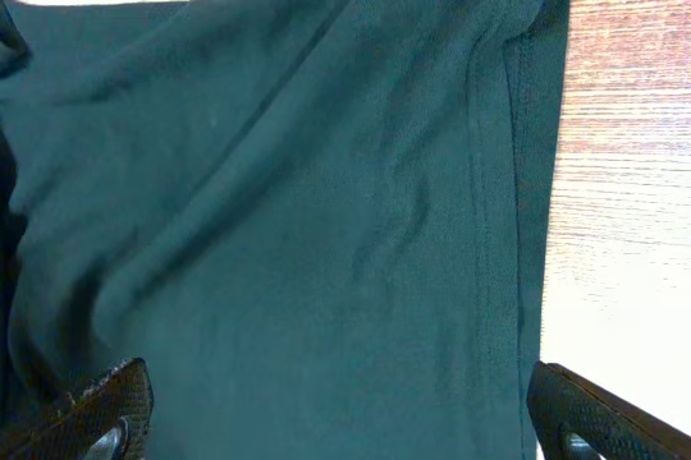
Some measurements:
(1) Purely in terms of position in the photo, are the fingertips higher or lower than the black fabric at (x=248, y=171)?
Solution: Lower.
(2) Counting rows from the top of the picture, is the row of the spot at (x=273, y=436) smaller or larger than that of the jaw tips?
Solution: Larger.
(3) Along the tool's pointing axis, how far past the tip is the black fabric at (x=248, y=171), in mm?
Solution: Approximately 154mm.
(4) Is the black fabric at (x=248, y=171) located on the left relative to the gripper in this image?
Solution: yes
